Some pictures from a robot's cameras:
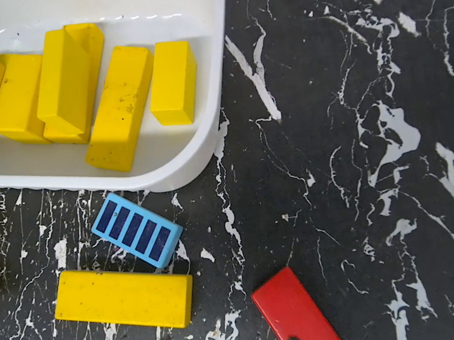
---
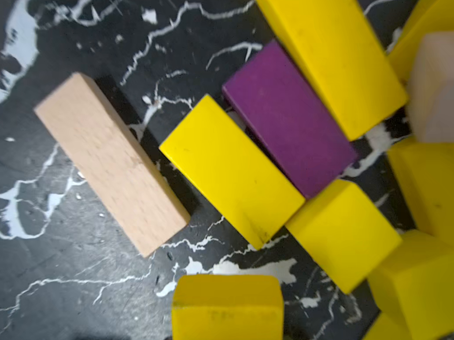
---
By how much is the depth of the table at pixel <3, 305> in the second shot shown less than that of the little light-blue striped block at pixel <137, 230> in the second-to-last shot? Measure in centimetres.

6.0 centimetres

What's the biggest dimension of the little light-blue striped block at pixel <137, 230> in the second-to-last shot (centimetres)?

5.9 centimetres

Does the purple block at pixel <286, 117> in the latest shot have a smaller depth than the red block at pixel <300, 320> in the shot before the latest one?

yes

